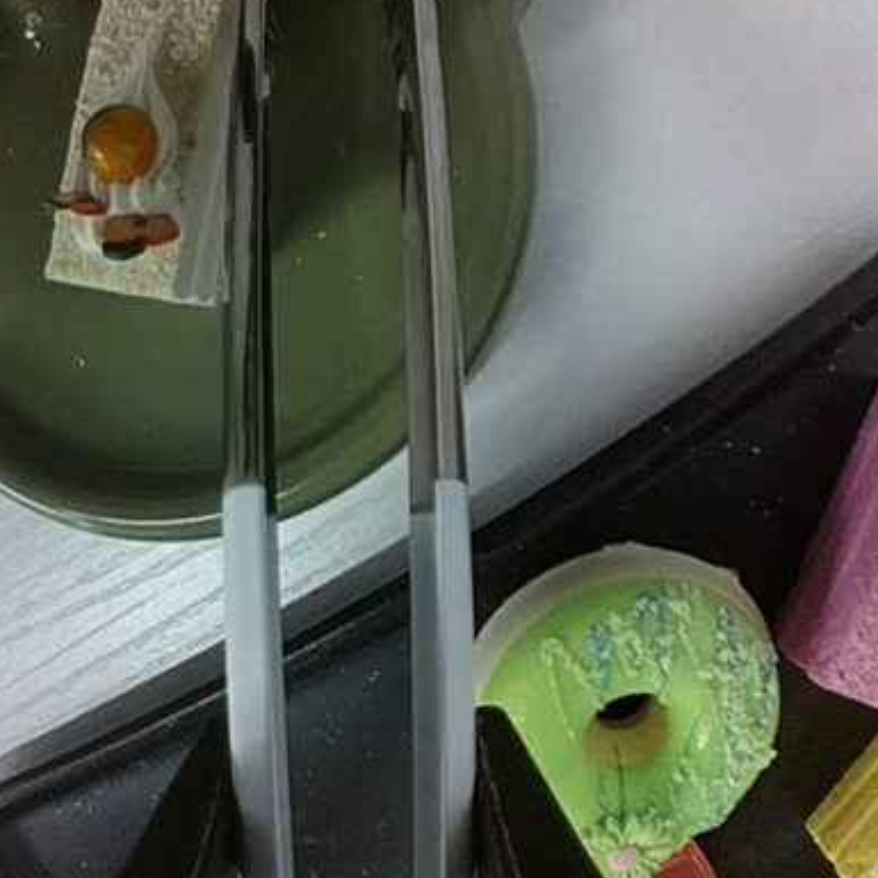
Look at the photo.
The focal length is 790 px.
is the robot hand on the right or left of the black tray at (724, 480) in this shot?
left
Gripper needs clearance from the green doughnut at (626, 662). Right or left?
left
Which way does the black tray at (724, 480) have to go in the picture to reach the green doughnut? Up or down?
down
